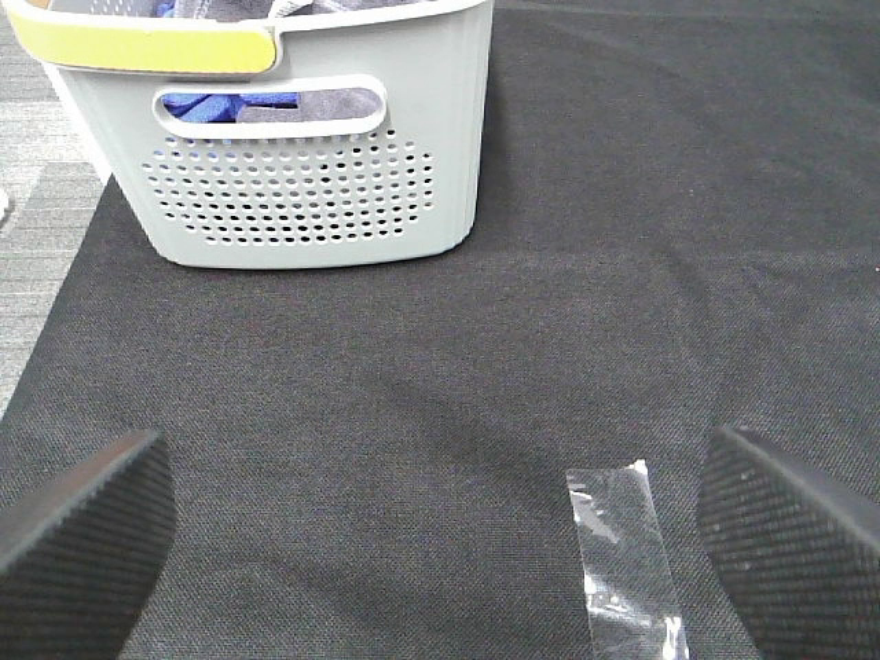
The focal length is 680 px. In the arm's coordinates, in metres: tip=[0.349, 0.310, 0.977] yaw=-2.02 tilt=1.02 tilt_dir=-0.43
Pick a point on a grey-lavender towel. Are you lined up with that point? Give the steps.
Grey-lavender towel: pixel (326, 103)
Going straight down, the gripper lands: below the image
Offset right in the image ≈ -0.060 m
Offset up in the image ≈ 0.258 m
Image right, in the arm's axes = (cos(yaw), sin(yaw)) = (cos(-2.02), sin(-2.02)) = (-0.434, -0.901)
Image up, in the arm's axes = (-sin(yaw), cos(yaw)) = (0.901, -0.434)
Move = offset right × image right + offset up × image up = -0.060 × (-0.434, -0.901) + 0.258 × (0.901, -0.434) = (0.258, -0.058) m
Goal = tip + move = (0.349, 0.310) + (0.258, -0.058) = (0.607, 0.252) m
Length of the move = √(0.258² + (-0.058)²) = 0.264 m
Lined up (within 0.02 m)? 0.264 ≥ 0.02, so no
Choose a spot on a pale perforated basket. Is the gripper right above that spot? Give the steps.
Pale perforated basket: pixel (304, 193)
Going straight down, the gripper lands: below the image
Offset right in the image ≈ -0.081 m
Offset up in the image ≈ 0.253 m
Image right, in the arm's axes = (cos(yaw), sin(yaw)) = (cos(-2.02), sin(-2.02)) = (-0.434, -0.901)
Image up, in the arm's axes = (-sin(yaw), cos(yaw)) = (0.901, -0.434)
Move = offset right × image right + offset up × image up = -0.081 × (-0.434, -0.901) + 0.253 × (0.901, -0.434) = (0.263, -0.037) m
Goal = tip + move = (0.349, 0.310) + (0.263, -0.037) = (0.612, 0.273) m
Length of the move = √(0.263² + (-0.037)²) = 0.266 m
Lined up (within 0.02 m)? 0.266 ≥ 0.02, so no
